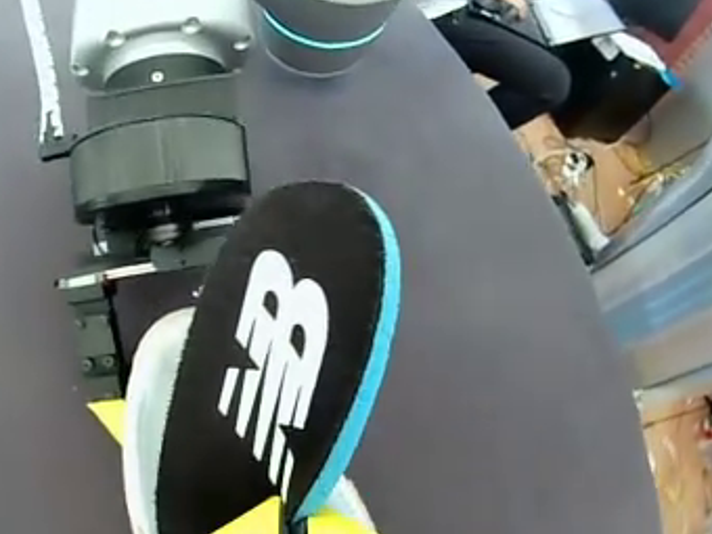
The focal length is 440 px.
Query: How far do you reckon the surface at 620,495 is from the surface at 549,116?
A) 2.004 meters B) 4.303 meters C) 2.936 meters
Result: A
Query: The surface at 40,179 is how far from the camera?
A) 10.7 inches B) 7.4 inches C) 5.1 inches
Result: A
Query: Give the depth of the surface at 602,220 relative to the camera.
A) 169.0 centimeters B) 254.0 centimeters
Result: A
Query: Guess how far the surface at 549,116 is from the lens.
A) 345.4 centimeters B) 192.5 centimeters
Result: B
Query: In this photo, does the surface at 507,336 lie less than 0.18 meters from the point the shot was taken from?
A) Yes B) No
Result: B
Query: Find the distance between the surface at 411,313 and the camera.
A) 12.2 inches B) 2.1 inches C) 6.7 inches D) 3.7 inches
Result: A
